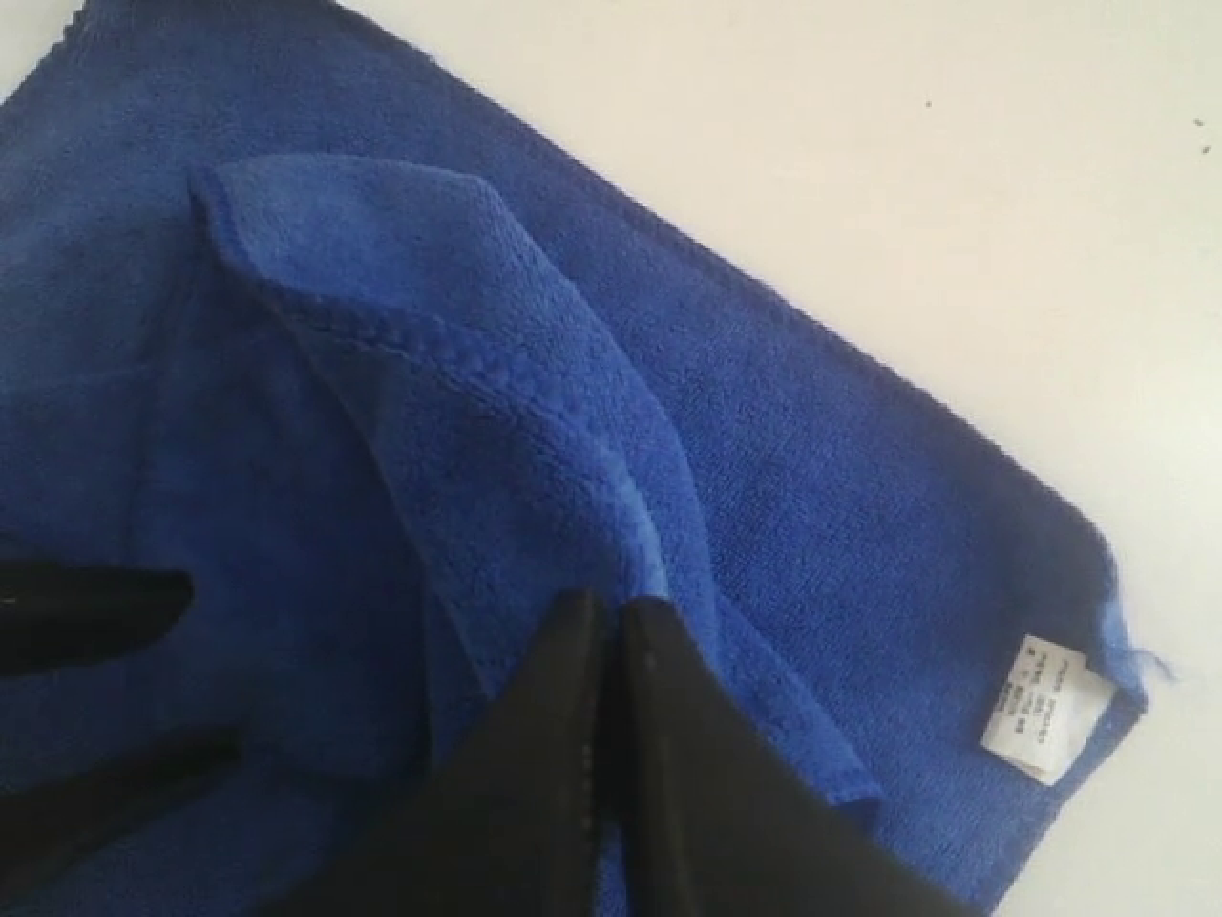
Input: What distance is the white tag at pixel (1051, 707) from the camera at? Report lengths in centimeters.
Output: 20.8 cm
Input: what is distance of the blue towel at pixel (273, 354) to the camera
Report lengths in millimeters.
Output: 203 mm
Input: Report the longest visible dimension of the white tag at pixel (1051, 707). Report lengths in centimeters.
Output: 2.8 cm
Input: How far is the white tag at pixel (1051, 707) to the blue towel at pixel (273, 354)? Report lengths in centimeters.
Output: 18.6 cm
